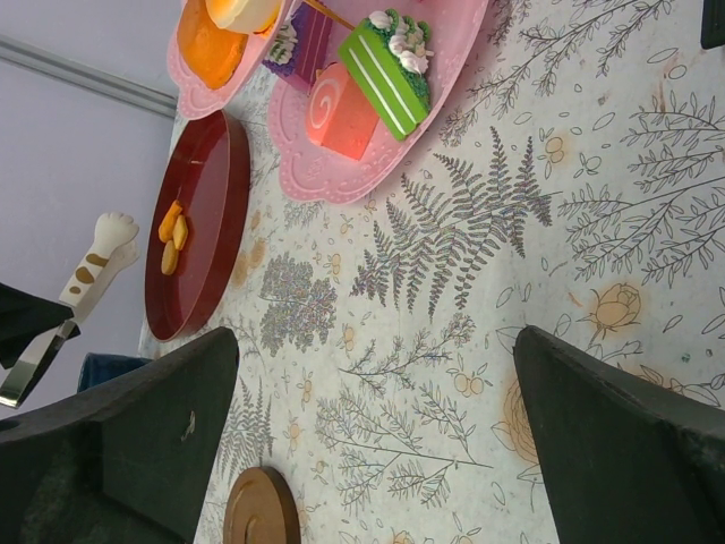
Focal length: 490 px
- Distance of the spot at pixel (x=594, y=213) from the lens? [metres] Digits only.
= 0.208
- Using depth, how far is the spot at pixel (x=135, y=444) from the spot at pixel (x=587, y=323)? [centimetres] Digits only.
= 17.6
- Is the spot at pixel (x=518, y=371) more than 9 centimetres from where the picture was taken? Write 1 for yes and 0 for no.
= 1
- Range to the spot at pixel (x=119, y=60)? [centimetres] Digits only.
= 79.8
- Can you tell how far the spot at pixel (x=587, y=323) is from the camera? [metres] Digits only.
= 0.201
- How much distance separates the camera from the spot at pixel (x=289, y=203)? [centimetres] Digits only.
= 44.2
